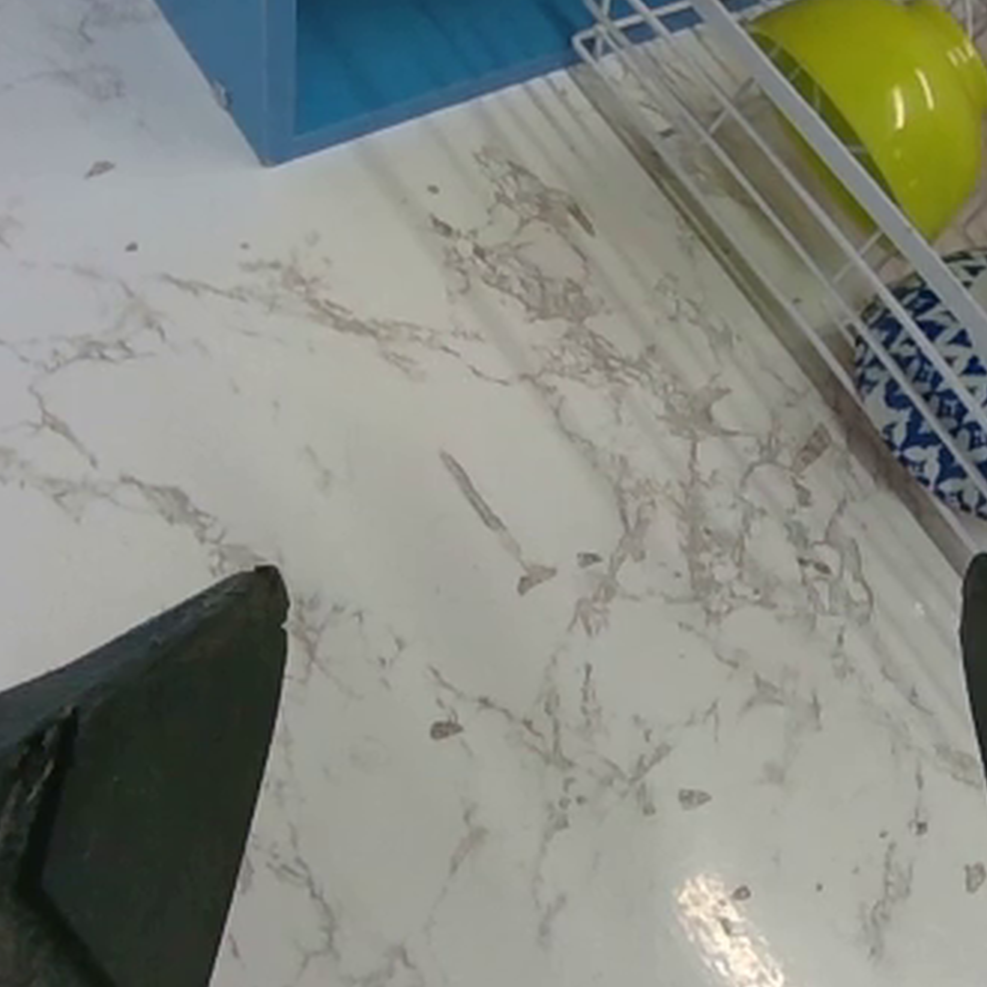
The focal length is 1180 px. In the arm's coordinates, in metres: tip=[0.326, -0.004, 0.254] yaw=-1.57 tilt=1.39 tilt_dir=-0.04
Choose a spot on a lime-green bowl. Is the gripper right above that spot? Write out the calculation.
Lime-green bowl: pixel (892, 70)
Where the gripper would land: (457, 888)
Offset right in the picture ≈ 0.125 m
Offset up in the picture ≈ 0.258 m
Picture right, in the arm's axes = (cos(yaw), sin(yaw)) = (cos(-1.57), sin(-1.57)) = (0.001, -1.000)
Picture up, in the arm's axes = (-sin(yaw), cos(yaw)) = (1.000, 0.001)
Move = offset right × picture right + offset up × picture up = 0.125 × (0.001, -1.000) + 0.258 × (1.000, 0.001) = (0.258, -0.125) m
New position = tip + move = (0.326, -0.004) + (0.258, -0.125) = (0.584, -0.129) m
Distance to move = √(0.258² + (-0.125)²) = 0.287 m
Lined up (within 0.02 m)? 0.287 ≥ 0.02, so no
